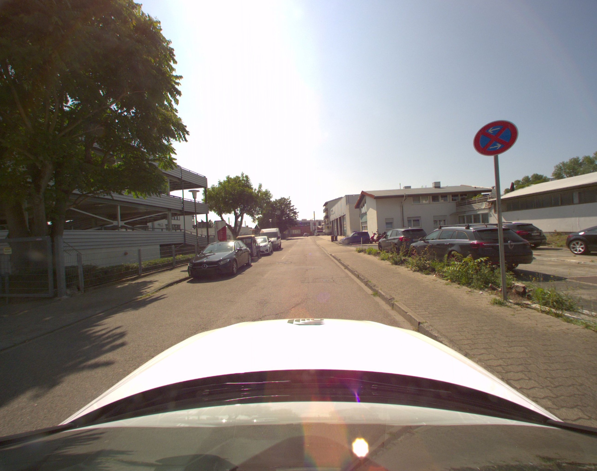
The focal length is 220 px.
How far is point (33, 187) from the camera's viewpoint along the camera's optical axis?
7242 millimetres

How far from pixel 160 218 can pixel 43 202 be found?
20.6m

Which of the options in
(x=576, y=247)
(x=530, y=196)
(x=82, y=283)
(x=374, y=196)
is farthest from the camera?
(x=374, y=196)

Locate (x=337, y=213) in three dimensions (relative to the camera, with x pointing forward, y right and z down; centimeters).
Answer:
(5927, 927, -544)

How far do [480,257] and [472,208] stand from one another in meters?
24.2

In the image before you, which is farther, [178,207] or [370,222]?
[370,222]

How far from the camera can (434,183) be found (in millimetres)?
30190

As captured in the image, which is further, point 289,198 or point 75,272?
point 289,198

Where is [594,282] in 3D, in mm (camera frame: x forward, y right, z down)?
(5116, 6678, 1107)

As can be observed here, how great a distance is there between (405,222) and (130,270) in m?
26.6

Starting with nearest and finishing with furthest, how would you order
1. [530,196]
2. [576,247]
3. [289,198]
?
[576,247]
[530,196]
[289,198]

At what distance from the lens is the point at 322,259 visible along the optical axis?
13.3 meters

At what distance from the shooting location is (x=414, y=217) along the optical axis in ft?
88.7

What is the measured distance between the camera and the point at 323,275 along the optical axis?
8.14 meters

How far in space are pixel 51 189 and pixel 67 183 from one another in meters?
0.47

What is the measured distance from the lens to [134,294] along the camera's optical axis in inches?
258

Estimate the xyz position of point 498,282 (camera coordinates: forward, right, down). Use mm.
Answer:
(4533, 3970, 973)

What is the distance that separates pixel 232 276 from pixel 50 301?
15.9 ft

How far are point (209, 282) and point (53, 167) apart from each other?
6406 millimetres

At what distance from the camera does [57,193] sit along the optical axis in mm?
8232

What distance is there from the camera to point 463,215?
26149mm

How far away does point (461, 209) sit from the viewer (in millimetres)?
26224

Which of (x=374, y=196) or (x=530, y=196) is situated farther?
(x=374, y=196)
